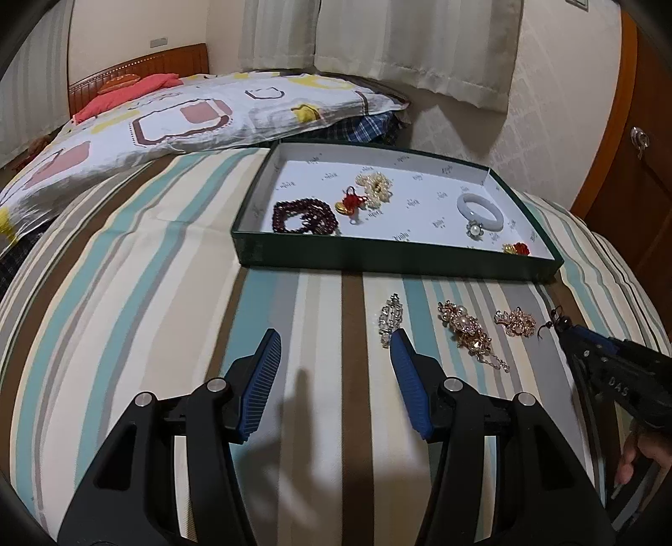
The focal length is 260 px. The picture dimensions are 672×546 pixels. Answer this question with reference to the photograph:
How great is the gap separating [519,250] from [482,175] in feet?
0.54

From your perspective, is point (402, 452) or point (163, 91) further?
point (163, 91)

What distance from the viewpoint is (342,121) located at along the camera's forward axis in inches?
28.33

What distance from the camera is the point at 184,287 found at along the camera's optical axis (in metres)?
0.18

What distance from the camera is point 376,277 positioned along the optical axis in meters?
0.21

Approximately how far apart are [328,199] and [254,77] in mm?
1214

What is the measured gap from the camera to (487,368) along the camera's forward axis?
0.15m

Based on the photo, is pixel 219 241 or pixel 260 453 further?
pixel 219 241

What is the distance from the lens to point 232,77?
3.533 feet

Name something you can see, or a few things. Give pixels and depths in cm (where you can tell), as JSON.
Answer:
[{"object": "gold pearl brooch", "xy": [466, 329], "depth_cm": 16.7}, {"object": "wooden cabinet", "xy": [631, 168]}, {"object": "green tray", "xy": [377, 256], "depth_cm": 19.5}, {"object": "dark red bead string", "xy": [303, 216]}, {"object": "curtain", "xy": [377, 38]}, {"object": "patterned pillow", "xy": [118, 83]}]

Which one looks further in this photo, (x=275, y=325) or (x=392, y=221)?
(x=392, y=221)

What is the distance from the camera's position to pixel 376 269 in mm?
207

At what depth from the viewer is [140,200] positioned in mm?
262

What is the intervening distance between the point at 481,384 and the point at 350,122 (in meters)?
0.82

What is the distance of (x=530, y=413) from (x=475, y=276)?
18.0 cm

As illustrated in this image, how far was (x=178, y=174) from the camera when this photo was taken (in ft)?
1.03

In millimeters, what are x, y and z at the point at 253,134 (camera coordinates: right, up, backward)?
(-198, 334, -547)

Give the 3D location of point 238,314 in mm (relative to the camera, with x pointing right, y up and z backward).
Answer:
(-67, -30, -170)
